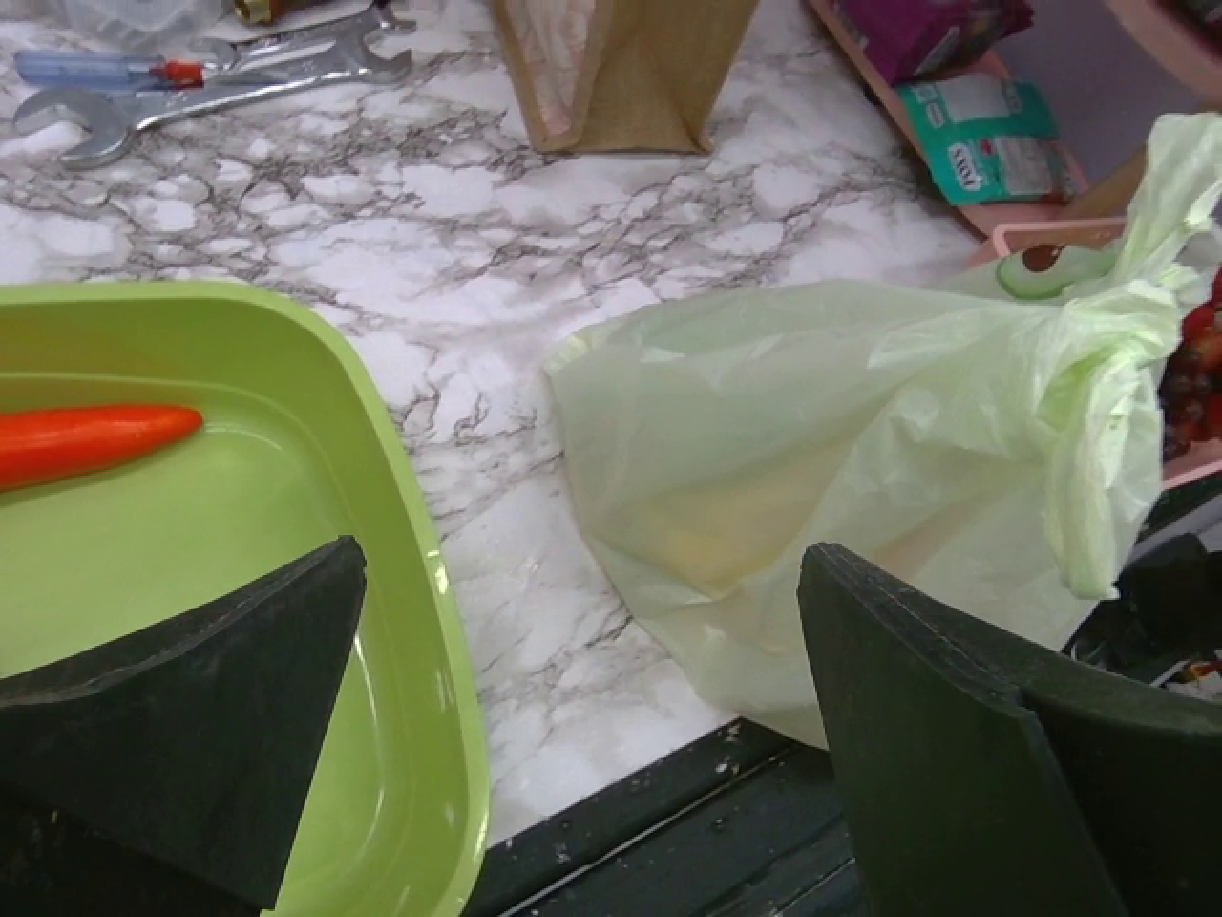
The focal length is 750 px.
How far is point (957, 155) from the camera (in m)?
0.611
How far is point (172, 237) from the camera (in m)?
0.392
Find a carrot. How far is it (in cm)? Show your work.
Position in the image: (58, 444)
Edge pixels: (93, 407), (103, 468)
Apparent span = √((103 − 93)² + (468 − 407)²) = 62 px
True span ≈ 2.7 cm
Distance from the camera = focal length × true span ÷ apparent span = 750 × 2.7 ÷ 62 = 32.7 cm
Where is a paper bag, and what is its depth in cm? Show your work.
Position in the image: (613, 75)
Edge pixels: (512, 76), (724, 76)
Apparent span = 724 − 512 = 212 px
True span ≈ 14.7 cm
Distance from the camera = focal length × true span ÷ apparent span = 750 × 14.7 ÷ 212 = 52.0 cm
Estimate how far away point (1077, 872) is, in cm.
6.6
